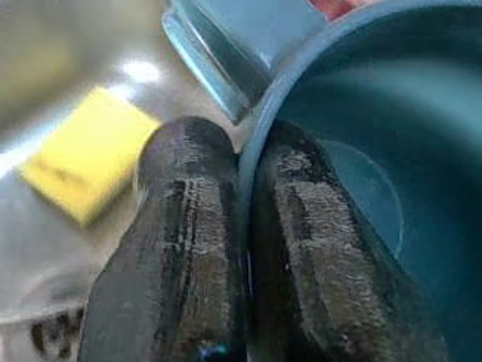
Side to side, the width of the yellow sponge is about 3.7 inches.
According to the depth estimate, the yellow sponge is 17.3 inches from the camera.
